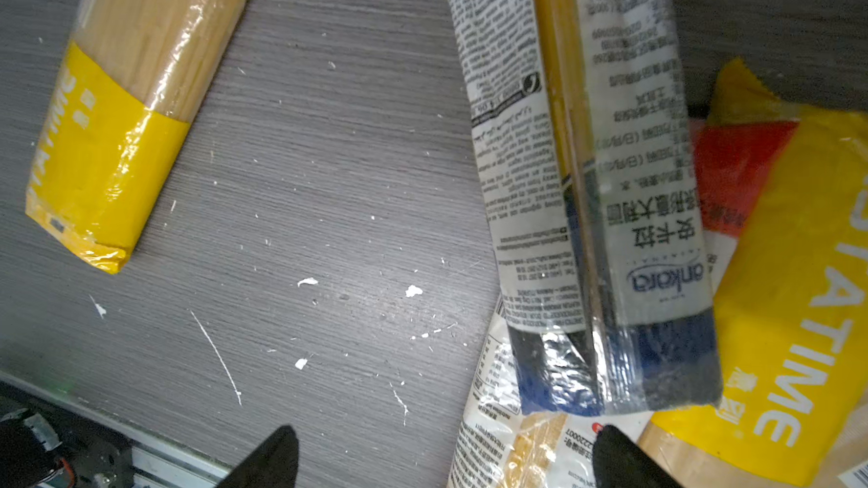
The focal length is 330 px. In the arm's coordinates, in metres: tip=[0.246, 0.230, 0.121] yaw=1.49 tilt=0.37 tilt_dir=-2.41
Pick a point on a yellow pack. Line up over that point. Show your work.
Yellow pack: pixel (836, 255)
Spot straight below the gripper: (489, 320)
Error right in the picture ≈ 0.133 m
Error up in the picture ≈ 0.042 m
Picture right, in the arm's axes = (cos(yaw), sin(yaw)) = (cos(1.49), sin(1.49)) = (0.081, 0.997)
Picture up, in the arm's axes = (-sin(yaw), cos(yaw)) = (-0.997, 0.081)
Move = error right · picture right + error up · picture up = 0.133 · (0.081, 0.997) + 0.042 · (-0.997, 0.081) = (-0.031, 0.136) m
Target = tip + move = (0.246, 0.230) + (-0.031, 0.136) = (0.215, 0.366) m
Length of the move = √((-0.031)² + 0.136²) = 0.139 m
Lined up to begin with (within 0.02 m)? 0.139 ≥ 0.02, so no
